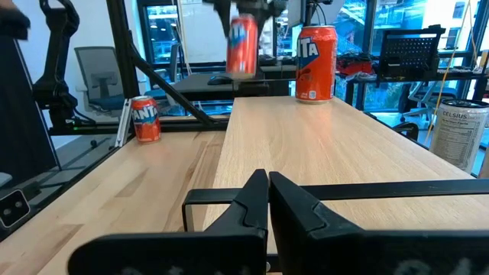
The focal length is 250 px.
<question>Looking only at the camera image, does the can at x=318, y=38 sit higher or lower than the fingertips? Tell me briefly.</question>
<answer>The can at x=318, y=38 is higher in the camera image.</answer>
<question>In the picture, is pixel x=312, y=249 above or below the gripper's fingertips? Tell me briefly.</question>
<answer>Pixel x=312, y=249 appears below the gripper's fingertips in the picture.</answer>
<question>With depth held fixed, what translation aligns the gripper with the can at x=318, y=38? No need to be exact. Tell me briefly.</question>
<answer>Shift 4 inches right and 3 inches up.</answer>
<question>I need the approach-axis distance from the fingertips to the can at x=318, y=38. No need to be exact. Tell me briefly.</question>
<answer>It's 12 inches.</answer>
